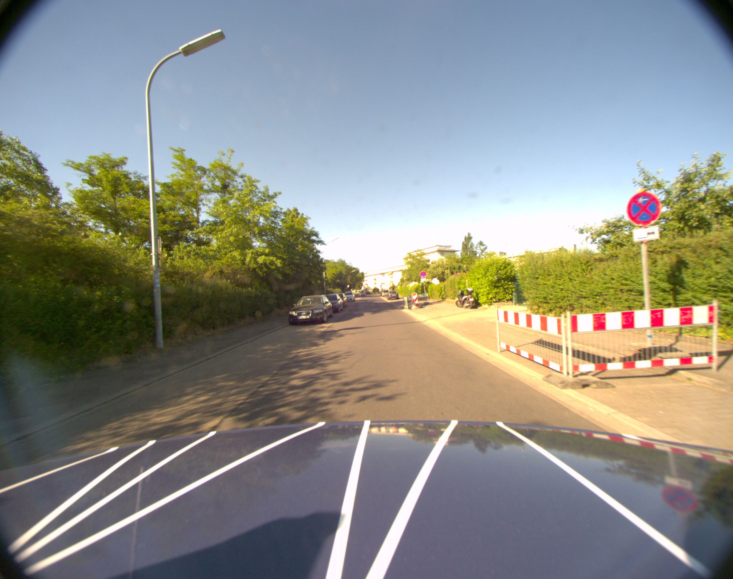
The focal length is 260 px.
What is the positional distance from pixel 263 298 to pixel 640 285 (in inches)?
613

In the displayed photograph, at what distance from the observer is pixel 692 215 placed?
249 inches

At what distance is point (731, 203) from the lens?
704 centimetres

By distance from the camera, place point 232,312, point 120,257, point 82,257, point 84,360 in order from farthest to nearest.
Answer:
point 232,312 > point 120,257 > point 82,257 > point 84,360

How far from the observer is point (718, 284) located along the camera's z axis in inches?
190

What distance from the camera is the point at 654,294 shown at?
5.93m

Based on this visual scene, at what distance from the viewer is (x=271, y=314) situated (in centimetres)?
1633

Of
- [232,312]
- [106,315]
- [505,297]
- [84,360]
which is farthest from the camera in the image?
[505,297]

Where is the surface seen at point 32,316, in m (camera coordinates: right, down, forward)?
(-6.28, 0.44, 4.82)

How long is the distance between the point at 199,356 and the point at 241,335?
3.57 metres

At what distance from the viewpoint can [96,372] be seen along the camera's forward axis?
19.0 ft

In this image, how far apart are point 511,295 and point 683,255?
9357 mm

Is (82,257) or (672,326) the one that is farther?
(82,257)

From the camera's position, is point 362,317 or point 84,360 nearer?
point 84,360

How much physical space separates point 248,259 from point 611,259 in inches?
612

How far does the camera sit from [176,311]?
8320mm

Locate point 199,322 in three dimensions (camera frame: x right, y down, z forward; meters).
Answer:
(-5.91, 1.05, 9.04)

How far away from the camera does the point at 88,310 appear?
19.0 ft

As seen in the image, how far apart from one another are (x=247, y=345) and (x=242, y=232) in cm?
1154

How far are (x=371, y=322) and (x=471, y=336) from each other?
5.66 meters

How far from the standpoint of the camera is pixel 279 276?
52.0 feet

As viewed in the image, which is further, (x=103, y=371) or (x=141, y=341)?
(x=141, y=341)

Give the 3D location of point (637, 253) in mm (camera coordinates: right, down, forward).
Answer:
(6595, -959, 6300)
